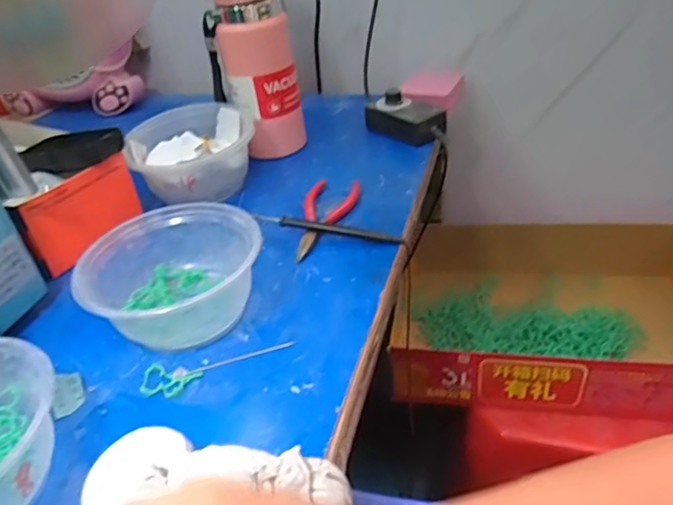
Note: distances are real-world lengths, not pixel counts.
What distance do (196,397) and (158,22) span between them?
2.266 feet

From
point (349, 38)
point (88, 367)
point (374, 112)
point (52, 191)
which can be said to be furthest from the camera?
point (349, 38)

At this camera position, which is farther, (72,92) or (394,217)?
(72,92)

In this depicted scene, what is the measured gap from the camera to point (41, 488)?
328 millimetres

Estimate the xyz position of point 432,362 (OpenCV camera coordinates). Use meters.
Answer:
(0.112, 0.128, 0.644)

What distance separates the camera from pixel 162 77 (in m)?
0.910

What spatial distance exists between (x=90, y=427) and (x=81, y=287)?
97 mm

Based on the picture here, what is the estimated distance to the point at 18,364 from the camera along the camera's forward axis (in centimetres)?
34.9

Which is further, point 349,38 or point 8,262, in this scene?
point 349,38

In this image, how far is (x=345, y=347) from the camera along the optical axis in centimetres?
39.1

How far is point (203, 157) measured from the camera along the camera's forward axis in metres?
0.525

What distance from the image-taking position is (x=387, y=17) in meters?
0.765

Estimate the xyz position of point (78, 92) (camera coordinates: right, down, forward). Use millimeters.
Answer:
(-377, -234, 808)

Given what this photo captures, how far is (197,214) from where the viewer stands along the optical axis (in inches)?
18.01

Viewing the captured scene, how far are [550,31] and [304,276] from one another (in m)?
0.546

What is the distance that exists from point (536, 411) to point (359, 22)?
0.559 m

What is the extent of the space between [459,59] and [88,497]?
0.748m

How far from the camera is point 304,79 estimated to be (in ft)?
2.666

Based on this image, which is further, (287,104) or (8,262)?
(287,104)

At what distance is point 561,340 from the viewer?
700 millimetres

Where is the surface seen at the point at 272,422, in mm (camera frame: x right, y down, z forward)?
(-40, 108, 350)

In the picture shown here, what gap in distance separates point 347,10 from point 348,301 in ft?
1.630

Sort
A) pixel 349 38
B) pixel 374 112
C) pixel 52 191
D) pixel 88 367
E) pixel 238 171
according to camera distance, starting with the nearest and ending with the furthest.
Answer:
pixel 88 367
pixel 52 191
pixel 238 171
pixel 374 112
pixel 349 38
